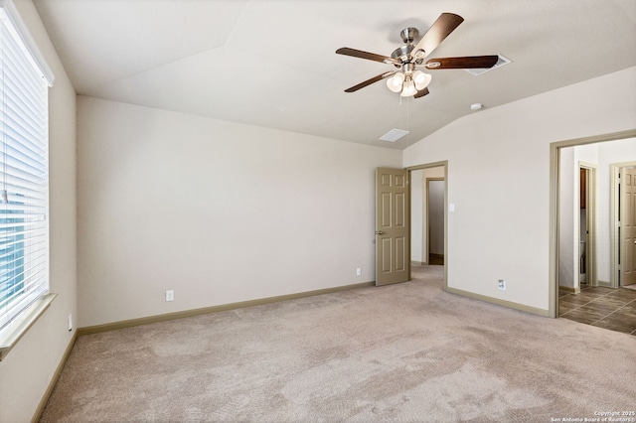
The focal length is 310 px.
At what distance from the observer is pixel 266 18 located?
2359mm

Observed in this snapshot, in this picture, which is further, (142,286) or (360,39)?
(142,286)

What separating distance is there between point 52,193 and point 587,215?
7239 millimetres

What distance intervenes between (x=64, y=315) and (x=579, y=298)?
6.35m

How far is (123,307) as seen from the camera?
3404mm

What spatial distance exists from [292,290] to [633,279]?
5.84 m

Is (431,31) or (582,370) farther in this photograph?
(582,370)

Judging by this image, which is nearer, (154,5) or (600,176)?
(154,5)

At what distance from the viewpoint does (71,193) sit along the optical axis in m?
2.93

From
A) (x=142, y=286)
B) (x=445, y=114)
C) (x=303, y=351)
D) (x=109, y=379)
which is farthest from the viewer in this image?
(x=445, y=114)

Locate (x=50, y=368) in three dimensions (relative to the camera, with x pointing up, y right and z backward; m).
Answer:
(-1.13, -1.92, -2.22)

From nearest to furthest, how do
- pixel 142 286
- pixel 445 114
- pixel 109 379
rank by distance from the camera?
pixel 109 379
pixel 142 286
pixel 445 114

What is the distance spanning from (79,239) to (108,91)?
155 cm

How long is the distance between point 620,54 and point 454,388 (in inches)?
135

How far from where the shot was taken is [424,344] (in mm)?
3018

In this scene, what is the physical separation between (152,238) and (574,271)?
6.11 meters

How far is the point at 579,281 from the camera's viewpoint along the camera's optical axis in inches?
207

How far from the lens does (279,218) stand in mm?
4453

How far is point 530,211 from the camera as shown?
3990mm

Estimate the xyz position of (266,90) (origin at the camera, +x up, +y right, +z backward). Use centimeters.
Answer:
(134, -57, -343)

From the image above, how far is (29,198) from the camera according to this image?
74.8 inches

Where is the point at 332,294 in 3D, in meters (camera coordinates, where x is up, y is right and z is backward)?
(-1.30, 0.23, -4.84)

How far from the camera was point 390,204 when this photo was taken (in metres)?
5.50
